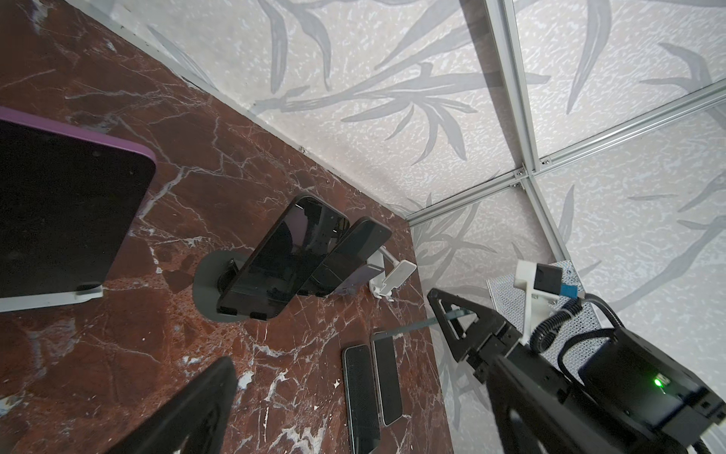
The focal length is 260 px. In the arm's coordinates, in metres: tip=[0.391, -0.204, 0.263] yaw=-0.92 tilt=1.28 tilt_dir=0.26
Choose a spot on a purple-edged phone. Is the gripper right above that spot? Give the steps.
Purple-edged phone: pixel (59, 216)
Where the gripper would land: (127, 404)
Error right in the picture ≈ -0.098 m
Error up in the picture ≈ 0.081 m
Picture right, in the arm's axes = (cos(yaw), sin(yaw)) = (cos(-0.92), sin(-0.92)) = (0.606, -0.796)
Picture up, in the arm's axes = (-sin(yaw), cos(yaw)) = (0.796, 0.606)
Move = error right * picture right + error up * picture up = -0.098 * (0.606, -0.796) + 0.081 * (0.796, 0.606) = (0.005, 0.127) m
New position = tip + move = (0.391, -0.204) + (0.005, 0.127) = (0.396, -0.077) m
Length of the move = sqrt(0.005^2 + 0.127^2) = 0.127 m
Lined up (within 0.02 m)? 0.127 >= 0.02, so no
